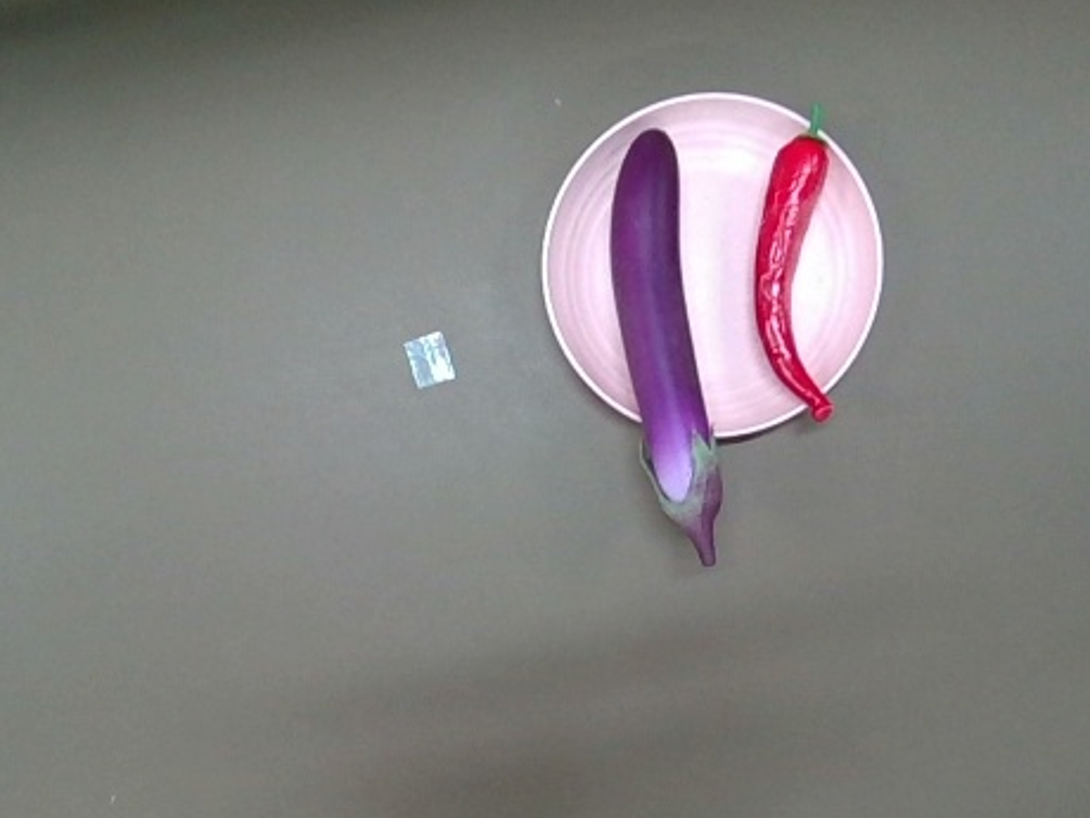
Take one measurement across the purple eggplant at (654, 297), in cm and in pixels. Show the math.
True span ≈ 22.5 cm
Endpoints: (633, 140), (688, 537)
Span in pixels = √((688 - 633)² + (537 - 140)²) = 401 px
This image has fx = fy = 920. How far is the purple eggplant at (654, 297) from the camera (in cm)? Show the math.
Depth = focal length × true span / span in pixels = 920 × 22.5 / 401 = 51.6 cm
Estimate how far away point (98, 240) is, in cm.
56.8
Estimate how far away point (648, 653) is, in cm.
57.3
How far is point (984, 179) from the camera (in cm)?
54.9
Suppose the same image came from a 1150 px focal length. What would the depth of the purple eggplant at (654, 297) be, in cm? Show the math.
Depth = focal length × true span / span in pixels = 1150 × 22.5 / 401 = 64.5 cm
